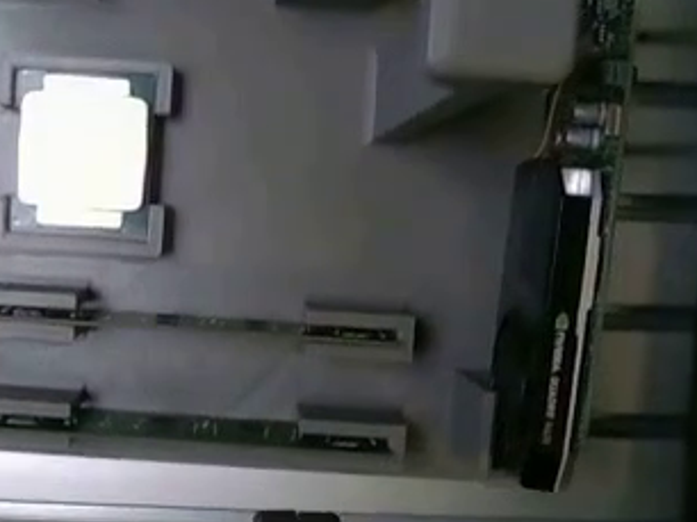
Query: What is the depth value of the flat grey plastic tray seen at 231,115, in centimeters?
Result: 30.7 cm
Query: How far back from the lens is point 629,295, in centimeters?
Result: 33.5 cm
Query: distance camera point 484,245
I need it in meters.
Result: 0.317 m
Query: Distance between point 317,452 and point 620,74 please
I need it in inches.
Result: 5.9 in
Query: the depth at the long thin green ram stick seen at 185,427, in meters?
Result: 0.310 m
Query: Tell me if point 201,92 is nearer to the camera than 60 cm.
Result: yes
